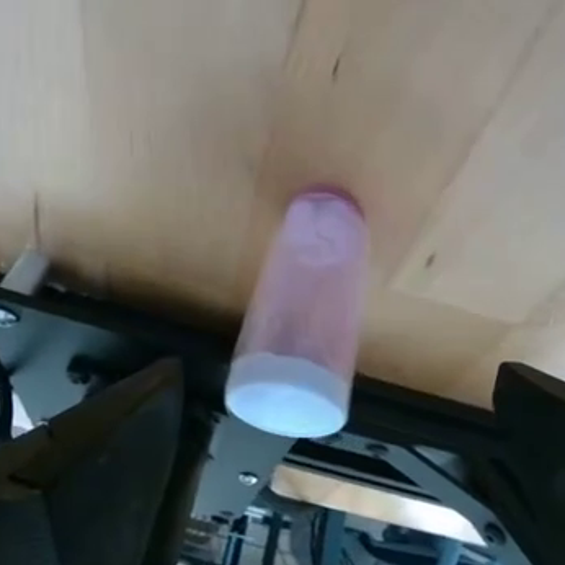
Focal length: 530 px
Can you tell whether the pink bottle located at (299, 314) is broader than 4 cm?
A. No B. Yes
A
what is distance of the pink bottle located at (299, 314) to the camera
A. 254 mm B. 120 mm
B
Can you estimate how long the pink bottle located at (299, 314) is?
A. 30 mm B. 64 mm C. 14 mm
B
